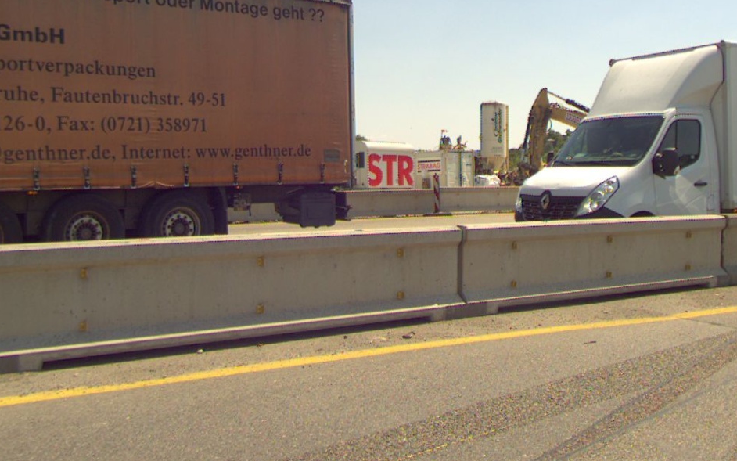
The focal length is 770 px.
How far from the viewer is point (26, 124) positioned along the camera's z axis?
31.3 ft

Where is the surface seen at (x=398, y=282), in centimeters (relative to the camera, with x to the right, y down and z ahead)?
(26, 43, 687)

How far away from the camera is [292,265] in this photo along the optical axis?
629 centimetres

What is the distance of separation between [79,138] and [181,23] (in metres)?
2.11

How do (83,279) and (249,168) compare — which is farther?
(249,168)

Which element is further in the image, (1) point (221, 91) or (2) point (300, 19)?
(2) point (300, 19)

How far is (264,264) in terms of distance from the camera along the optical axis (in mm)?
6163

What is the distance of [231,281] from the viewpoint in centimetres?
602

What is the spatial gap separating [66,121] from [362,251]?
5170 mm

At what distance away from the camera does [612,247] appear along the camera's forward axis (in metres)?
8.40

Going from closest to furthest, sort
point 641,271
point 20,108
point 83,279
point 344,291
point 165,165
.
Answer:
point 83,279
point 344,291
point 641,271
point 20,108
point 165,165

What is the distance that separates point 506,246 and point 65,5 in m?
6.40

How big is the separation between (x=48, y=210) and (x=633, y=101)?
8553 mm

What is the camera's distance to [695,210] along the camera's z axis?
903cm

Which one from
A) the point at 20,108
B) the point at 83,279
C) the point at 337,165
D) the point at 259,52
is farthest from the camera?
the point at 337,165

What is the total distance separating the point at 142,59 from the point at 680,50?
8210mm

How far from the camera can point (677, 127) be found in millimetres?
10814

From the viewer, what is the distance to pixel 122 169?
10.3 meters

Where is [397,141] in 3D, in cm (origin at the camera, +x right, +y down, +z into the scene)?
(160, -475, 4248)

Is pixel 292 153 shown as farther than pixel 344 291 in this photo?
Yes

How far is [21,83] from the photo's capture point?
947 centimetres

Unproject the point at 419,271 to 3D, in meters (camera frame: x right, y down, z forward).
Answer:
(0.46, 0.34, 7.01)

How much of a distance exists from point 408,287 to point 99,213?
5.22 m
